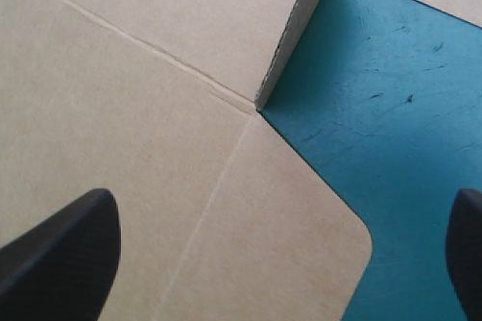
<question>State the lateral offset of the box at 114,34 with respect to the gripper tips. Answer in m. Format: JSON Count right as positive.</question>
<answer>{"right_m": -0.11}</answer>
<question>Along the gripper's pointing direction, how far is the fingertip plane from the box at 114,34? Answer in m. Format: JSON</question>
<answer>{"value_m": 0.21}</answer>
